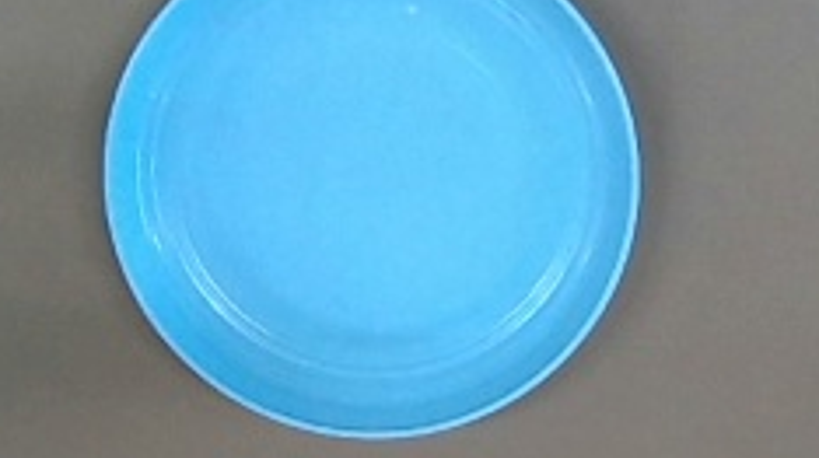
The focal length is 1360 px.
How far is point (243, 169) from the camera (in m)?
0.523
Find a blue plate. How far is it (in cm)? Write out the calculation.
Position in the image: (372, 152)
Edges: (106, 174), (638, 174)
Span in the image = 638 − 106 = 532 px
Physical span ≈ 19.7 cm
Distance = focal length × physical span ÷ span in the image = 1360 × 19.7 ÷ 532 = 50.4 cm
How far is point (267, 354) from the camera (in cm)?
53.1
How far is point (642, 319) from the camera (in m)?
0.538
